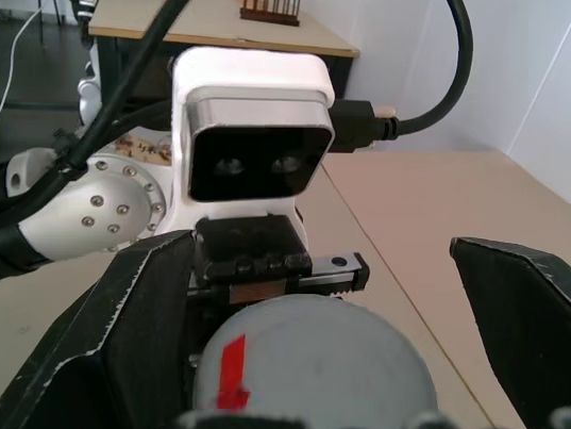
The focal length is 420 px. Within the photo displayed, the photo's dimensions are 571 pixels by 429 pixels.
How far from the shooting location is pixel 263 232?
0.151m

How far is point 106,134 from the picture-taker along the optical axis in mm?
140

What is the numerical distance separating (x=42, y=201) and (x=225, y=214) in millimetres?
79

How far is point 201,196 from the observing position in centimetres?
14.1

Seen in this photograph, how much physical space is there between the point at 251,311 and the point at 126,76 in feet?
0.258

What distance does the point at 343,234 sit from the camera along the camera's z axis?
535 mm

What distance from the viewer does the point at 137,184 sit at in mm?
210

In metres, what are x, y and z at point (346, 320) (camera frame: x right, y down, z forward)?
(0.015, 0.026, 0.105)

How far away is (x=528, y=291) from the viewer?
74 mm

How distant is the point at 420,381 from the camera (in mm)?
97

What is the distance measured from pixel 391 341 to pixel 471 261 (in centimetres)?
2.7

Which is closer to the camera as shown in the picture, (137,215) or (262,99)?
(262,99)

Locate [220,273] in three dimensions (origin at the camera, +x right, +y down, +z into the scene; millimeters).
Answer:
(-20, 18, 132)

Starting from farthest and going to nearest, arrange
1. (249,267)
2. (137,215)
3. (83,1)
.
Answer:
1. (83,1)
2. (137,215)
3. (249,267)

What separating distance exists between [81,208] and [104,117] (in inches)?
3.47

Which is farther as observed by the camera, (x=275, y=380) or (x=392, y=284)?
(x=392, y=284)

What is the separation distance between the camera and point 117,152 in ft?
0.672
